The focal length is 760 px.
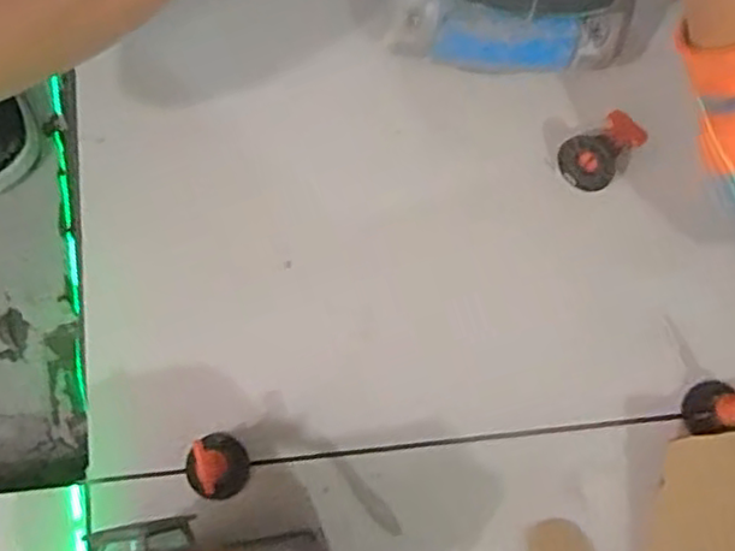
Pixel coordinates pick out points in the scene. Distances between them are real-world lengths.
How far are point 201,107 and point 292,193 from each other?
0.074 metres

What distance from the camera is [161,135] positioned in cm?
43.7

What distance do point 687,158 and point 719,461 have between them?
0.170 metres

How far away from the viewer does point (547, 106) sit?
0.458 meters

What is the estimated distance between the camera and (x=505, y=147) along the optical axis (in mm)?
458

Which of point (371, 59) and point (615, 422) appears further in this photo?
point (371, 59)

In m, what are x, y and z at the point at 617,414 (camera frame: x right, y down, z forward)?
(0.134, 0.075, 0.417)

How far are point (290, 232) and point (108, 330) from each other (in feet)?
0.374

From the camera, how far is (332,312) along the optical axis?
423mm

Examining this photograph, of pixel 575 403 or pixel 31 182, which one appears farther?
pixel 31 182

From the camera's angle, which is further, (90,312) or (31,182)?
(31,182)

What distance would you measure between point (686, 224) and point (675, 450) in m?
0.127

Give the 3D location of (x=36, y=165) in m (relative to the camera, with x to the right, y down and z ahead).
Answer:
(-0.208, -0.069, 0.466)

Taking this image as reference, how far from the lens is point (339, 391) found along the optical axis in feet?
1.354

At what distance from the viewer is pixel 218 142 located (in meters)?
0.432

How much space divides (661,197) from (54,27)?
0.334 meters

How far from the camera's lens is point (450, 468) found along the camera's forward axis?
0.407m

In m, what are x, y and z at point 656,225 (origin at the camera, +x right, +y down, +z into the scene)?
(0.163, -0.028, 0.442)

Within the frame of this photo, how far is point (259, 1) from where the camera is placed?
45.6 cm

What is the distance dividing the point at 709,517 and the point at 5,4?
15.37 inches

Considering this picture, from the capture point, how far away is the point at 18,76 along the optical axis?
0.272 meters
